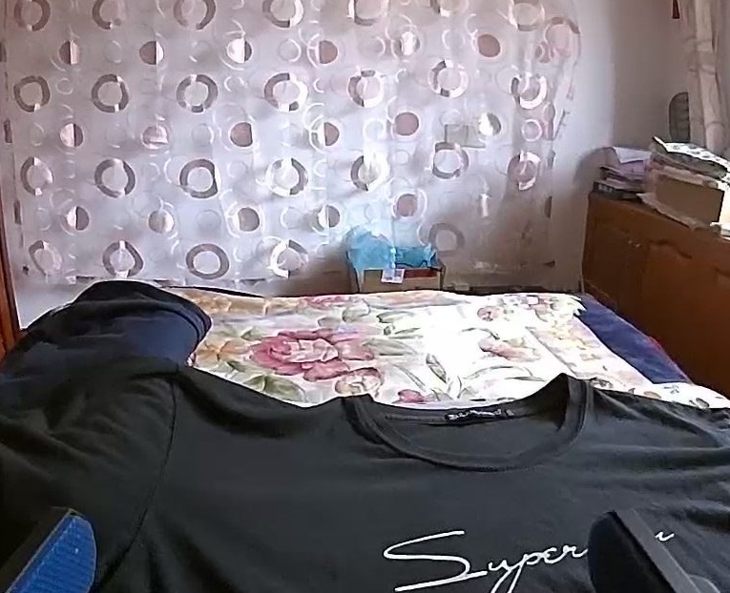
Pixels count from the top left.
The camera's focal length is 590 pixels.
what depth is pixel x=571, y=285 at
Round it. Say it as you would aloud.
Two hundred thirty-six centimetres
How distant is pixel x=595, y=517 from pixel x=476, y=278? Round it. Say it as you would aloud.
One hundred ninety-six centimetres
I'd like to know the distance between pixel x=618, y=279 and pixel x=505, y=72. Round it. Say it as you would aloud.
Eighty-eight centimetres
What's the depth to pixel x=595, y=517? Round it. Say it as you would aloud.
Thirty-five centimetres
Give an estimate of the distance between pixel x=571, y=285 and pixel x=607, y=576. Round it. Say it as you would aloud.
Two hundred forty-one centimetres
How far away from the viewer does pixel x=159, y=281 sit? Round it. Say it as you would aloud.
Two hundred eight centimetres
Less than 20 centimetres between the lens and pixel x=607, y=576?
Yep
